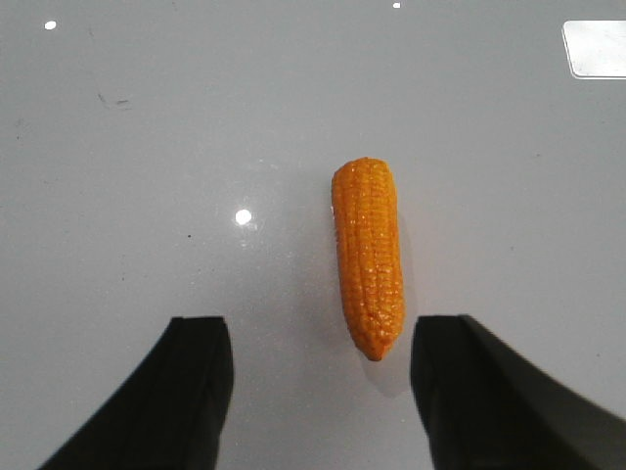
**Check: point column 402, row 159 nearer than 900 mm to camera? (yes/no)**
yes

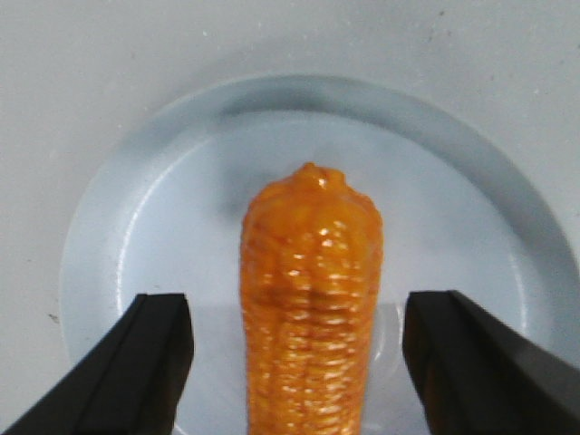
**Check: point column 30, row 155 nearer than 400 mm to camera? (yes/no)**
yes

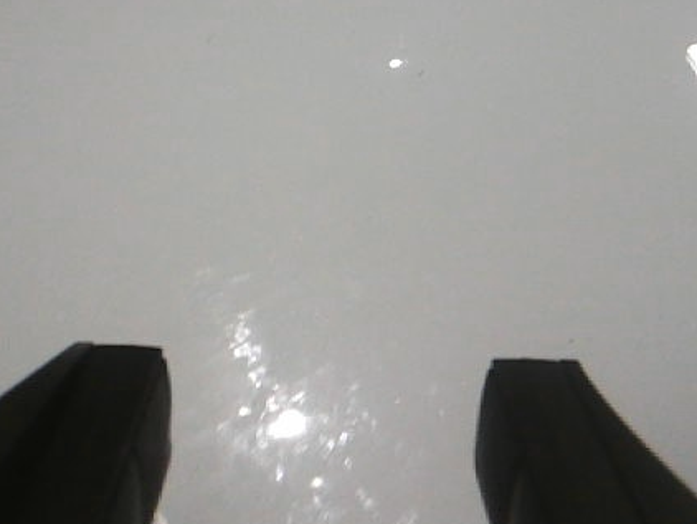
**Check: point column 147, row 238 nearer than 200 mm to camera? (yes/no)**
no

